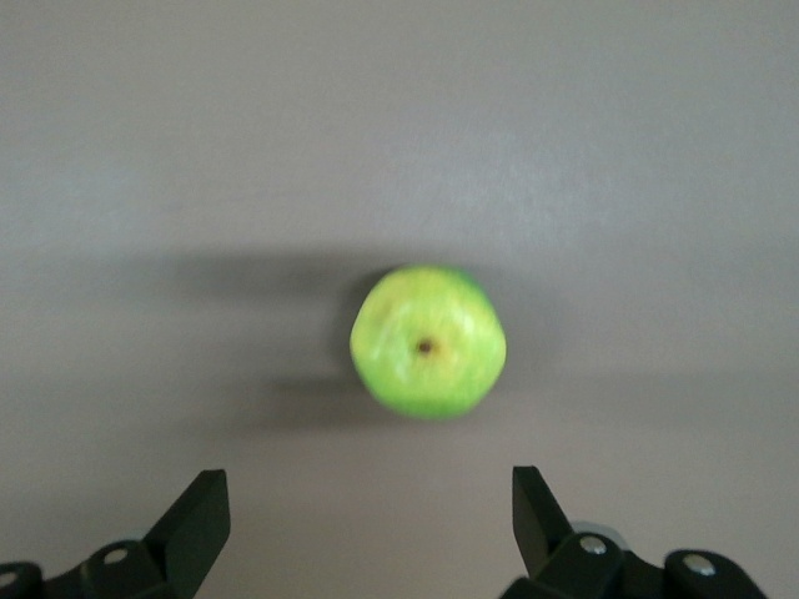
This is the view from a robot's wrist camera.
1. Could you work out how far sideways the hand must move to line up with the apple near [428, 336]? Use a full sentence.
Taken left-right from the claw, the apple near [428, 336] is located 1.0 inches right.
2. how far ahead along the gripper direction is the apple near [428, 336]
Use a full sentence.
The apple near [428, 336] lies ahead of the gripper tips, along the gripper axis, by 2.9 inches.
